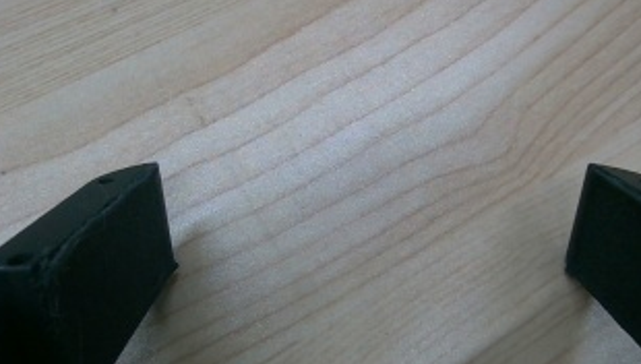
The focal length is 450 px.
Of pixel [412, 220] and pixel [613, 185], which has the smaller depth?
Pixel [613, 185]
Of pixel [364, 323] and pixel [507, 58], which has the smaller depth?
Pixel [364, 323]
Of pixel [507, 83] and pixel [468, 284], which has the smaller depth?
Pixel [468, 284]
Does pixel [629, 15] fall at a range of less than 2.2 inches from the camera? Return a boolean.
False
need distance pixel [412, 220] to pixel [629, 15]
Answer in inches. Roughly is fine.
4 inches
